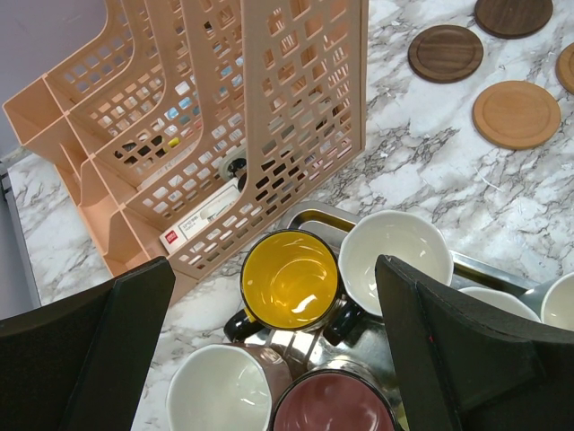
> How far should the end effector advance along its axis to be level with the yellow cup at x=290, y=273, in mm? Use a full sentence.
Looking down the gripper's axis, the fingertips are behind the yellow cup at x=290, y=273 by 115 millimetres.
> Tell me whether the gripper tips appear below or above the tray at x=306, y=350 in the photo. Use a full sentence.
In the photo, the gripper tips are above the tray at x=306, y=350.
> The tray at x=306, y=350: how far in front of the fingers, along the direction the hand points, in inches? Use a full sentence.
The approach depth from the fingertips to the tray at x=306, y=350 is about 2 inches.
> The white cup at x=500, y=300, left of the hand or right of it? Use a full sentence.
The white cup at x=500, y=300 is positioned to the gripper's right.
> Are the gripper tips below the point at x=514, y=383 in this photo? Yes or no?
No.
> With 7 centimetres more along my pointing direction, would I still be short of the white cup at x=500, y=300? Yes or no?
no
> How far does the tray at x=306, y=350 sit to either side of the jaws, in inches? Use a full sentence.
The left/right gap between the gripper fingers and the tray at x=306, y=350 measures 1 inch to the right.
